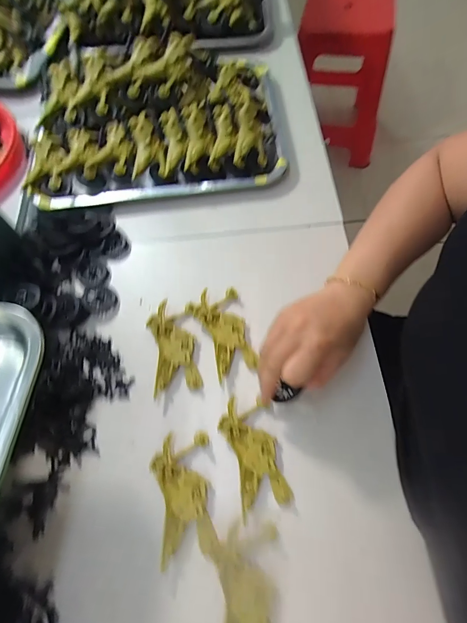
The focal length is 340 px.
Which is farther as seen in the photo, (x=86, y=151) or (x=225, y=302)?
(x=86, y=151)

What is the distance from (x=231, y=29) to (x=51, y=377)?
0.566 m

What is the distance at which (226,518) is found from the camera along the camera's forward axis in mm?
292

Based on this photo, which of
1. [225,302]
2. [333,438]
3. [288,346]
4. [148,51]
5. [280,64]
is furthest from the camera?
[280,64]

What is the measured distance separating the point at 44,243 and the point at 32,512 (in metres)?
0.296

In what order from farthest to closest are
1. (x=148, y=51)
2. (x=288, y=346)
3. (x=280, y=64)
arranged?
(x=280, y=64)
(x=148, y=51)
(x=288, y=346)

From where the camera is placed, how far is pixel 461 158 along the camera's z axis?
1.134 feet

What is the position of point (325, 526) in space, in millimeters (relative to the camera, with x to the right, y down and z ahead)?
(78, 182, 290)

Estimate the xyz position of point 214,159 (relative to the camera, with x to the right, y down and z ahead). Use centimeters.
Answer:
(-2.5, -19.5, 44.0)

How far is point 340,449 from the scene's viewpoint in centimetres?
31.5

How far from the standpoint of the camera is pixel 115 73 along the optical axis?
0.460m

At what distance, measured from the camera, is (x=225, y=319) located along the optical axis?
367mm

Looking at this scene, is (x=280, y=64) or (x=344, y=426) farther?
(x=280, y=64)

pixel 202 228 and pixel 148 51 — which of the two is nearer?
pixel 202 228

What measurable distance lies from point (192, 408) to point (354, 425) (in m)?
0.155

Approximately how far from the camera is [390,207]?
366mm

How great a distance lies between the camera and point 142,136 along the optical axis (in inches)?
17.66

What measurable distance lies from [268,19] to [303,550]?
761 mm

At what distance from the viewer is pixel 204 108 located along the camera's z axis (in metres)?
0.451

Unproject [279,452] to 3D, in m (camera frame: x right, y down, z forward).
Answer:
(0.043, 0.131, 0.317)

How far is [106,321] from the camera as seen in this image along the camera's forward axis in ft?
1.264

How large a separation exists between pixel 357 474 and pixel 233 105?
0.441 metres

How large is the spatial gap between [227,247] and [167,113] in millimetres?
196
